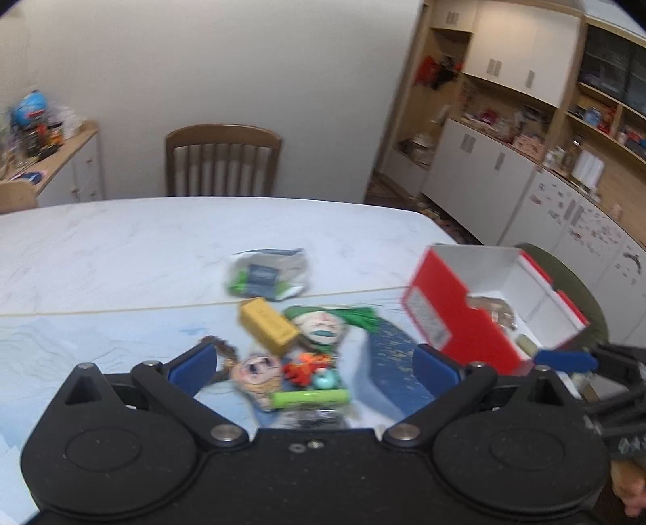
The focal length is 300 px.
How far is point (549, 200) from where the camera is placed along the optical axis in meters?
1.537

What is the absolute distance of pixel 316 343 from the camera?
12.95 inches

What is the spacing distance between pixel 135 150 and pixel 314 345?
3.695 feet

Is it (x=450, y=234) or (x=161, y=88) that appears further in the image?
(x=450, y=234)

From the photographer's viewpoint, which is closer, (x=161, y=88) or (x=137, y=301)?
(x=137, y=301)

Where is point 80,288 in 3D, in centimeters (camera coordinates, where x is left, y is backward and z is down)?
(33.4, -32.9, 1.7)

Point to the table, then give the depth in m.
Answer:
(121,250), 0.408 m

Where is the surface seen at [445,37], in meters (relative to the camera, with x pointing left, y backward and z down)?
(-1.327, -2.174, -2.472)

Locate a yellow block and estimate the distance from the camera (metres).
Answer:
(267, 330), 0.324 metres

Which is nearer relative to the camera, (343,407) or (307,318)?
(343,407)

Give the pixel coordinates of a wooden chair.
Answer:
(222, 160)

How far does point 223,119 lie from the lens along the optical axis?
1046mm

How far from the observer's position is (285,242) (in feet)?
1.704

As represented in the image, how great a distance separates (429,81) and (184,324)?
3325 mm

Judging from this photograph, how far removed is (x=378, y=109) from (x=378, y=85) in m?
0.121

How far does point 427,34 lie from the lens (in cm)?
215.9

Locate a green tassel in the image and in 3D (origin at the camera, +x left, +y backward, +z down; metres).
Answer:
(363, 317), at (-0.064, -0.412, 0.057)

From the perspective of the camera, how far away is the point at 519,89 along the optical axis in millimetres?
1534

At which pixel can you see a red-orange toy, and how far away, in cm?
[304,366], 30.6 cm

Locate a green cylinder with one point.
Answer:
[310, 399]

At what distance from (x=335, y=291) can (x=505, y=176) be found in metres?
2.099

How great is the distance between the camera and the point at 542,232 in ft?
5.323

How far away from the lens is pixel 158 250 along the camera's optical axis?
428mm
